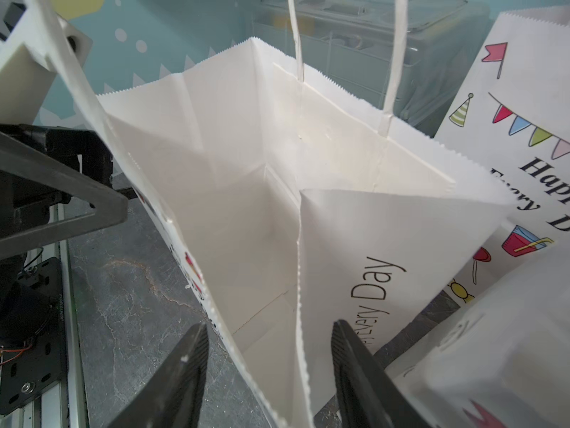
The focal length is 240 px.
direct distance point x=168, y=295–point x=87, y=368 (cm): 12.1
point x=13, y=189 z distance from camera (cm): 12.3
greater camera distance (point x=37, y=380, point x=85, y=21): point x=85, y=21
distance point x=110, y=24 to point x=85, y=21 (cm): 3.9
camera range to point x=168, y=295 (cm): 34.8
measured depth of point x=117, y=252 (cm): 39.7
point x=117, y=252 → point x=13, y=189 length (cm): 31.7
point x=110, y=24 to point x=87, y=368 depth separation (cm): 12.1
